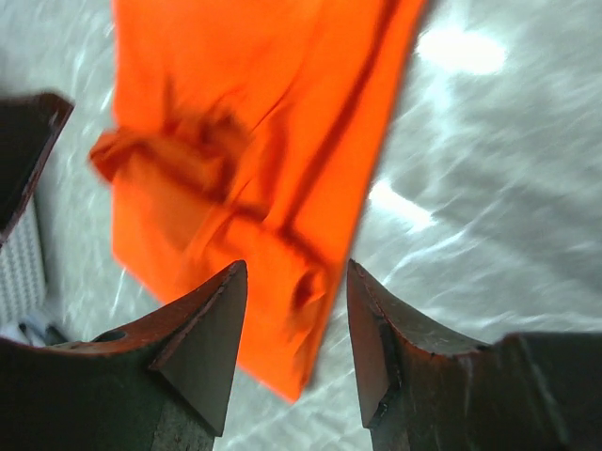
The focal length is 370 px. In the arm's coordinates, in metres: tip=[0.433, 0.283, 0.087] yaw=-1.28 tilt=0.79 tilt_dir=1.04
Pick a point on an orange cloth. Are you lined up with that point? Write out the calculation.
Orange cloth: pixel (254, 103)
Going straight down, the gripper lands at: (370, 223)
Gap right in the image: about -0.057 m
Gap up in the image: about 0.063 m
Image right, in the arm's axes = (cos(yaw), sin(yaw)) = (cos(-1.28), sin(-1.28)) = (0.287, -0.958)
Image up, in the arm's axes = (-sin(yaw), cos(yaw)) = (0.958, 0.287)
Move = gap right * image right + gap up * image up = -0.057 * (0.287, -0.958) + 0.063 * (0.958, 0.287) = (0.044, 0.073) m
Target = tip + move = (0.433, 0.283) + (0.044, 0.073) = (0.477, 0.356) m
Distance to move = sqrt(0.044^2 + 0.073^2) = 0.085 m
Lined up (within 0.02 m)? 0.085 >= 0.02, so no
